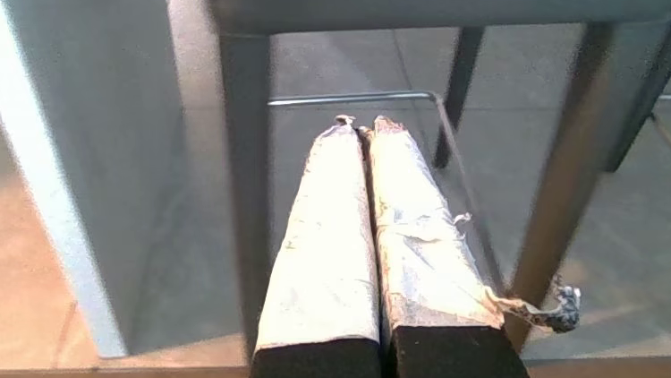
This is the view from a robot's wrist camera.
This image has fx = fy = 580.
How much distance separates the camera from pixel x=416, y=83, in m?
=> The depth is 1.322 metres.
Tell me the distance from the camera to pixel x=68, y=20. Answer in m.
=> Roughly 0.555 metres.
what is distance of pixel x=71, y=262 to the camera
Answer in m.
=> About 0.642 metres from the camera.
Give the depth of pixel x=76, y=310 relative to the camera. Answer in m.
=> The camera is 0.838 metres from pixel x=76, y=310.
